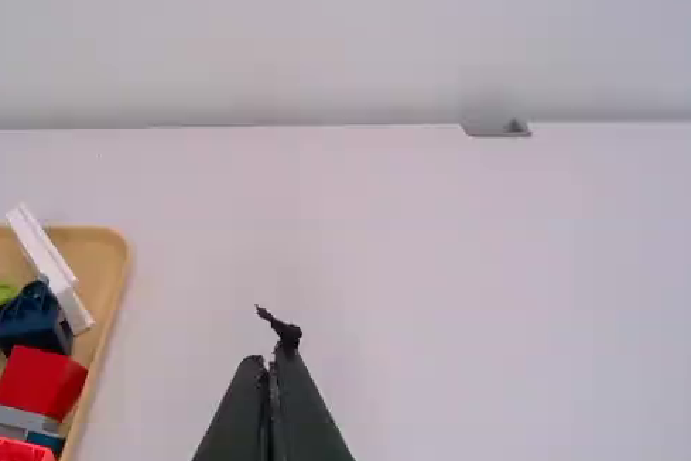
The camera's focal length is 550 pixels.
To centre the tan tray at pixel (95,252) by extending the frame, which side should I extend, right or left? left
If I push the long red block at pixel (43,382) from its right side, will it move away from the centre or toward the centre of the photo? away from the centre
